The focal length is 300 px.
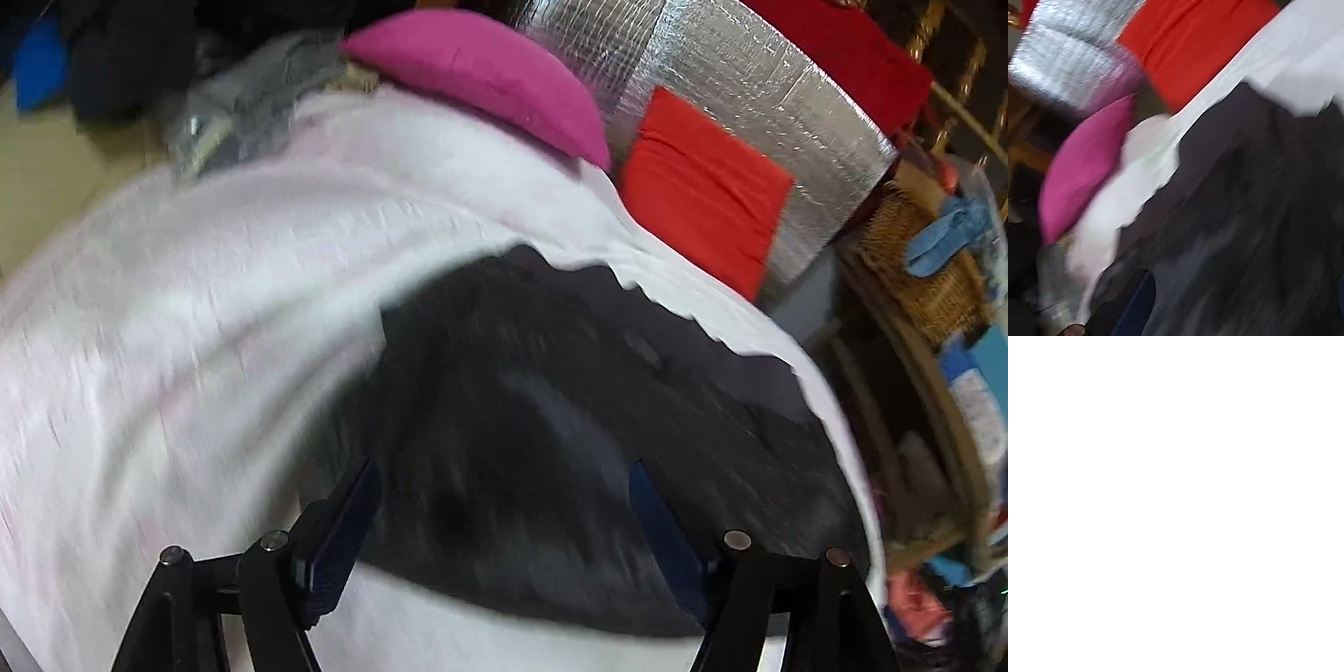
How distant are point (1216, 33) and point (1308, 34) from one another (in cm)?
33.5

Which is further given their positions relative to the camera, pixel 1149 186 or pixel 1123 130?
pixel 1123 130

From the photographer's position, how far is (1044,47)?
936 mm

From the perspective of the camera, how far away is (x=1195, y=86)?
2.395ft

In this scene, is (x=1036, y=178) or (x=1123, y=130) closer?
(x=1123, y=130)

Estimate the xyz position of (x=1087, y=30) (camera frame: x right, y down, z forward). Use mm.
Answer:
(-319, -463, 905)

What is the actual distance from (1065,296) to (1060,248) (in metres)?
0.148

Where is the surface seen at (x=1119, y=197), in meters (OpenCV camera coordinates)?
(-0.137, 0.069, 0.702)

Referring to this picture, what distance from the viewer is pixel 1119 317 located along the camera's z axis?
83mm

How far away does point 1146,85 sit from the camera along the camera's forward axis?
1.041 m

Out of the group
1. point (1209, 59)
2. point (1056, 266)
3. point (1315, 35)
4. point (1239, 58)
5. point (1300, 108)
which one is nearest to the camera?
point (1300, 108)

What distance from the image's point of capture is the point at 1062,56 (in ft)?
3.168

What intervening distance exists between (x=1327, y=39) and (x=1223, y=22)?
391mm

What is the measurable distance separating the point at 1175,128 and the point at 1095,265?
46.9cm

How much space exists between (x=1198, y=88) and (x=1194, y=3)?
24.0 centimetres

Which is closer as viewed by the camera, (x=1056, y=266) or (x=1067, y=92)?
(x=1056, y=266)

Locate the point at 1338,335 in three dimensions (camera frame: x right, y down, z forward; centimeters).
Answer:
(9.1, 10.0, 13.5)

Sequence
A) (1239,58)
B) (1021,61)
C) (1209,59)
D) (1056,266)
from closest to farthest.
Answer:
(1239,58) → (1209,59) → (1056,266) → (1021,61)

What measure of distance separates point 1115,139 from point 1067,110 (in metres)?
0.477

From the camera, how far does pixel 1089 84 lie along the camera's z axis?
3.427 feet

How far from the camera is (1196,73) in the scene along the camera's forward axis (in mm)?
723

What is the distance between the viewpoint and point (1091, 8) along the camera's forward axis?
85.2 centimetres

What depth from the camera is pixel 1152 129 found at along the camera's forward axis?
73.3 cm
